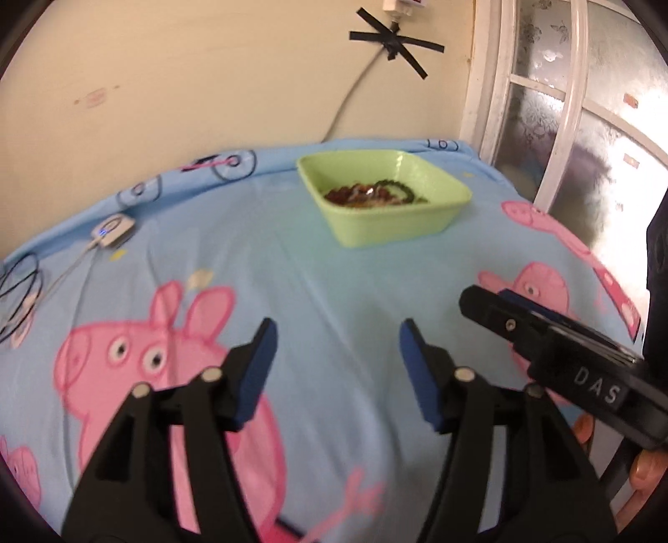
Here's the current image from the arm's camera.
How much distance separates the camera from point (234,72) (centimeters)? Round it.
28 centimeters
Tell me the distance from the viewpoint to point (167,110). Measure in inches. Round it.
11 inches
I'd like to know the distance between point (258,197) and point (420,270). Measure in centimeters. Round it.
23 centimeters
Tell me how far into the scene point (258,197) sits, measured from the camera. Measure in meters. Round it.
0.33 meters
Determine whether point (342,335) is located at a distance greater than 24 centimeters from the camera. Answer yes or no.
no
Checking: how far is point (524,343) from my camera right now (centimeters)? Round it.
8 centimeters
